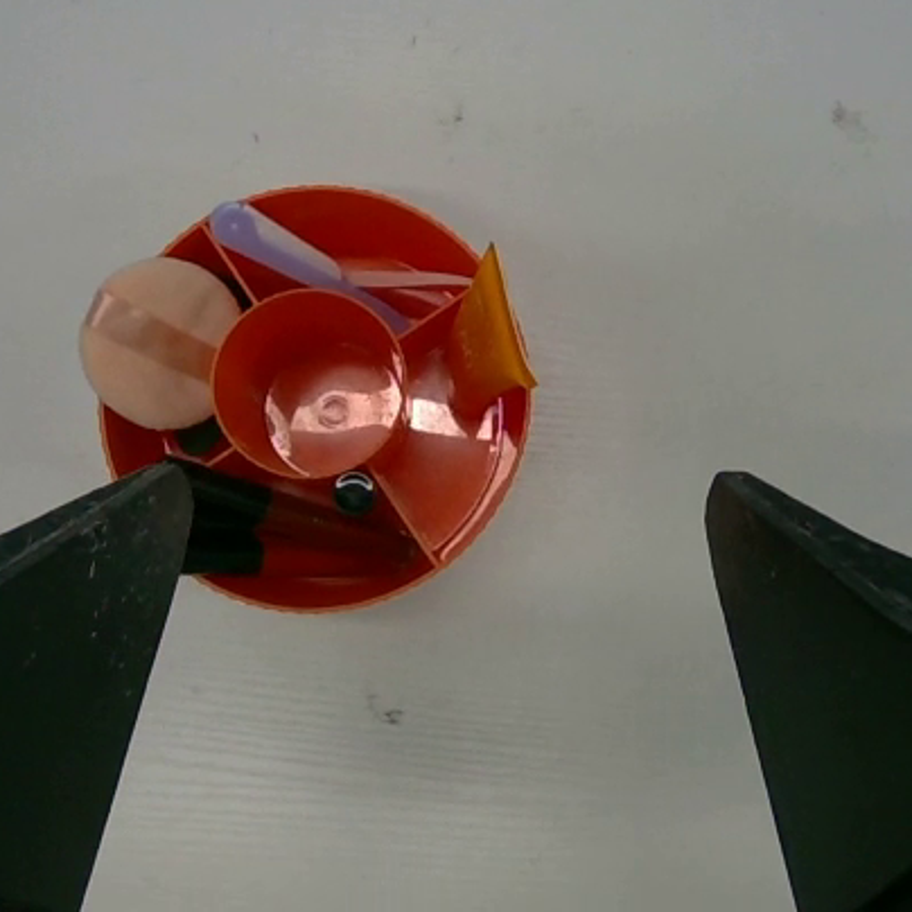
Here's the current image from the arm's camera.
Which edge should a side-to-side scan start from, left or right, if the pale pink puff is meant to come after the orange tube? right
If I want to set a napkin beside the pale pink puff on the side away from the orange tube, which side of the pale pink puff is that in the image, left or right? left
